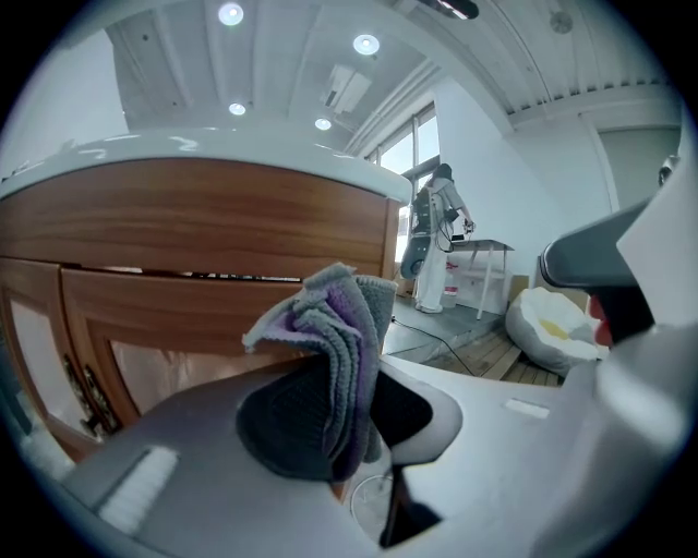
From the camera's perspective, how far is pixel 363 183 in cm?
12.0

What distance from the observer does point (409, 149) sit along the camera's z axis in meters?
3.583

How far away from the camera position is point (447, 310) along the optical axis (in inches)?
64.03

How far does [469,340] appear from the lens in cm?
105.8

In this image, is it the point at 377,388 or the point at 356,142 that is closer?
the point at 377,388

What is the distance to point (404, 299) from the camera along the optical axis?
201.4cm

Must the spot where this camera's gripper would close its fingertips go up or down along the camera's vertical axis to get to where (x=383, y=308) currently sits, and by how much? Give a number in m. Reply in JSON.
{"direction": "up", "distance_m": 0.033}

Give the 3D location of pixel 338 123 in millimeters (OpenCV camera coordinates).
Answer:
(-313, -5230, 4439)

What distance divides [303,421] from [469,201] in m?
3.000

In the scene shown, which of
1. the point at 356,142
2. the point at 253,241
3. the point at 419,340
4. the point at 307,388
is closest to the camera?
the point at 307,388

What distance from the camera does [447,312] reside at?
1.547m

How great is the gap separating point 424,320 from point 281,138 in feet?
4.532

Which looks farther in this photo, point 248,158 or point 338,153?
point 338,153

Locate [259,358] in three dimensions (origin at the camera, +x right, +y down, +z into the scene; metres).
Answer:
(-0.071, 0.066, 0.115)

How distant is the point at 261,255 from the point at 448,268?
7.957ft

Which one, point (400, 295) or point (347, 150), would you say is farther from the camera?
point (347, 150)

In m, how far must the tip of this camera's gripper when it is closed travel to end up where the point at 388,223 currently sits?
0.103

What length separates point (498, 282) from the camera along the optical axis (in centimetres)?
157.9

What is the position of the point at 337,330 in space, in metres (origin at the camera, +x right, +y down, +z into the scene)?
(-0.005, 0.029, 0.084)

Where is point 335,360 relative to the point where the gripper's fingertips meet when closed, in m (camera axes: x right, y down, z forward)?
(-0.015, -0.008, -0.028)

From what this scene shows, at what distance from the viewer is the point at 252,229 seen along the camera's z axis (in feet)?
0.300

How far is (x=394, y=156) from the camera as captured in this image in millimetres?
4179

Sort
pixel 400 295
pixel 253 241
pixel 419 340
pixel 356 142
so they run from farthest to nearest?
pixel 356 142
pixel 400 295
pixel 419 340
pixel 253 241

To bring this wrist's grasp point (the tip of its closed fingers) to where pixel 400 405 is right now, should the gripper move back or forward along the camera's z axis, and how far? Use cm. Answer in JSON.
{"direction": "back", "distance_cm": 4.7}

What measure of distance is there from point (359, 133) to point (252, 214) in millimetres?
6436

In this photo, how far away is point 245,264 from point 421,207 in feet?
5.664

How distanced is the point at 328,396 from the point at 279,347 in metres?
0.055
